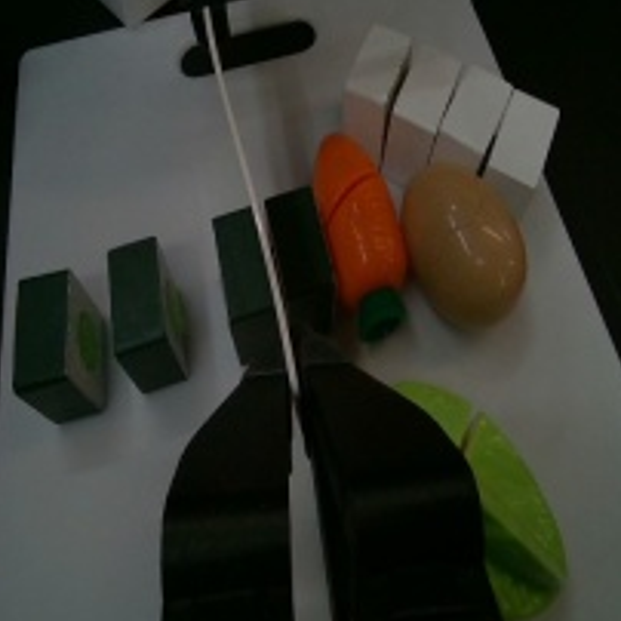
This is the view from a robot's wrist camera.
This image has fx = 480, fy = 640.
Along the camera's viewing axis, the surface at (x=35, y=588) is 20.7 centimeters out.
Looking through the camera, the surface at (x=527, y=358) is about 23.9 centimeters away.
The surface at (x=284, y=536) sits 7.1 centimeters from the camera.
